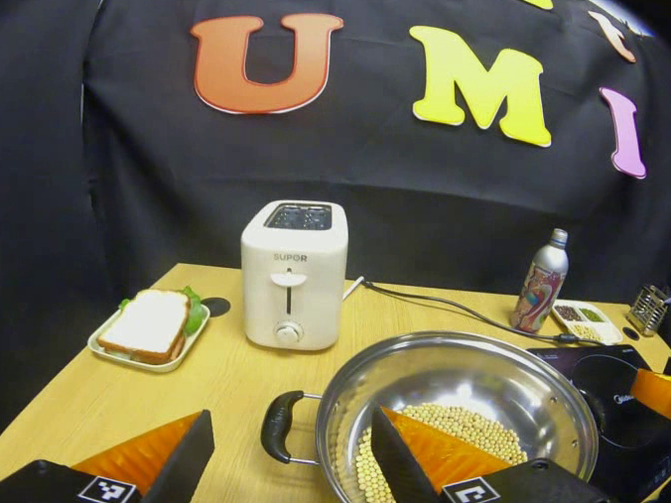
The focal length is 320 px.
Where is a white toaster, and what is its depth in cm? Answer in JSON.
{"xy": [297, 230], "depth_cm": 36.2}
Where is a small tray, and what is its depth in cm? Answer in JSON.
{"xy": [116, 356], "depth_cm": 33.1}
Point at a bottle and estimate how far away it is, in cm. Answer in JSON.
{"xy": [548, 267], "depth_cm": 36.5}
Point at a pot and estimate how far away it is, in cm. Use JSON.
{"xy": [429, 366], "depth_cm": 31.0}
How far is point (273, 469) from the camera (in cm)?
23.7
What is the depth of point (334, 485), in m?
0.161
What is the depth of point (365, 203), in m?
0.612
